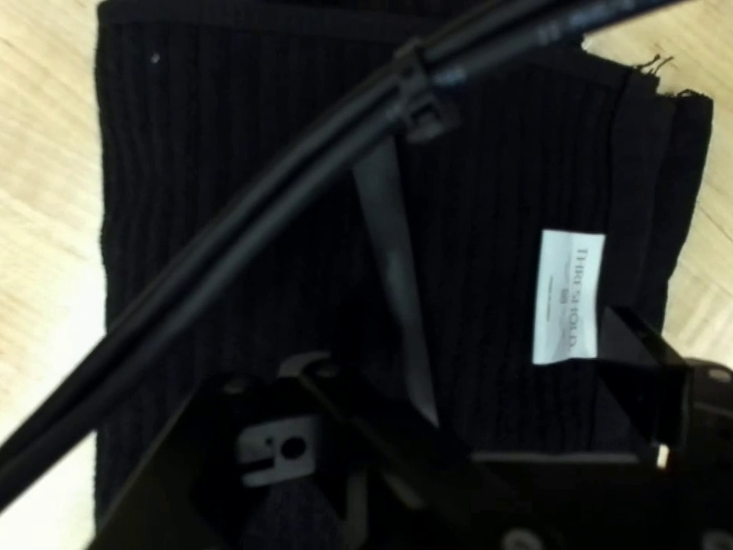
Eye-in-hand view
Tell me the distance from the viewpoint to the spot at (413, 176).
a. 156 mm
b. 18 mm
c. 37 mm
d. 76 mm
a
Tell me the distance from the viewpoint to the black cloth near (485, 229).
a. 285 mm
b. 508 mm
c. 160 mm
c
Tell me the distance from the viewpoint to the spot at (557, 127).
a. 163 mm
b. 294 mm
a
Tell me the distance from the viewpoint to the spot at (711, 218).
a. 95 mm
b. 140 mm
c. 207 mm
c
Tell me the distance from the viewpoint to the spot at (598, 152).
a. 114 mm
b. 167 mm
b
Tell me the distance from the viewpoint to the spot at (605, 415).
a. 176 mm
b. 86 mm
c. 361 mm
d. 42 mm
a
